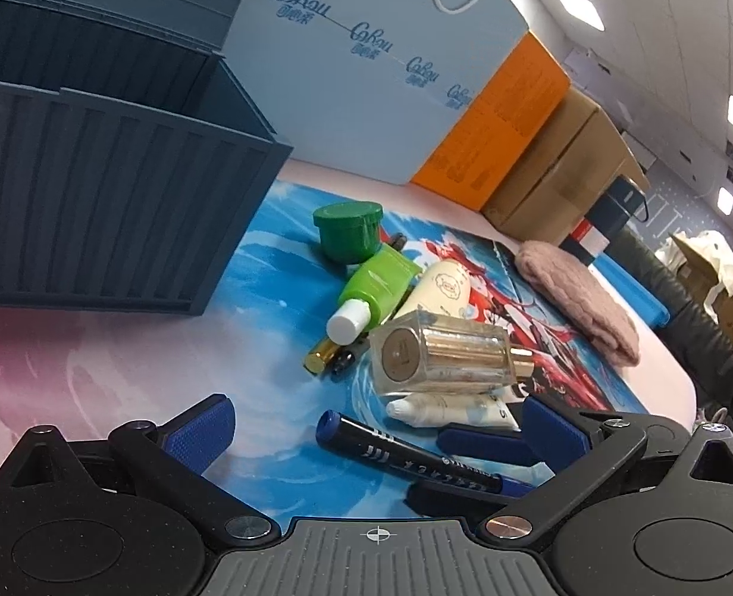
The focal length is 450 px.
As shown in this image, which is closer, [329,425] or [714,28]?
[329,425]

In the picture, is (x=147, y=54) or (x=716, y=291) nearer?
(x=147, y=54)

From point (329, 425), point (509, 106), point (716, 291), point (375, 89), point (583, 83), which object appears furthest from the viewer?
point (583, 83)

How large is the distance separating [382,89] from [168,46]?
25.7 centimetres

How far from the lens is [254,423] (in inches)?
6.83

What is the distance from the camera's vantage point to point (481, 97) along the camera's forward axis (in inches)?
21.69

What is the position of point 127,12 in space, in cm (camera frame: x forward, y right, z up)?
(16.3, -12.1, 14.1)

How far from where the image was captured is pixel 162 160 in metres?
0.134

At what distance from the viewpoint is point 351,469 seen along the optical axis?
0.184 meters

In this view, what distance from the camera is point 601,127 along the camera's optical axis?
0.621m

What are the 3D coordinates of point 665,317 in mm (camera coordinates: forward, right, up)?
(1212, 971, -66)

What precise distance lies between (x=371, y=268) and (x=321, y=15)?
0.210m

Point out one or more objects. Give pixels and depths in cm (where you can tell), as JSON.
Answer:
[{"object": "green jar", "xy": [348, 230], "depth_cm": 28.4}, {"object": "open dark blue container box", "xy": [81, 211], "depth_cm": 13.0}, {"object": "pink fuzzy cloth", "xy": [582, 301], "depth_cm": 54.5}, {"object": "clear glass perfume bottle", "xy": [441, 358]}, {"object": "cream bottle", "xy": [441, 289], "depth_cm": 31.4}, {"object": "white cap", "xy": [349, 322], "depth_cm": 21.1}]

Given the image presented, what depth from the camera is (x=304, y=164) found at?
1.409ft

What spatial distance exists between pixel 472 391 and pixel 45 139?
243 mm

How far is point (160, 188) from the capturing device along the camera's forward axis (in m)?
0.143

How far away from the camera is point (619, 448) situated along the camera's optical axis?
8.0cm

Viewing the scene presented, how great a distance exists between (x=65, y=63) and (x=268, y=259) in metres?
0.167
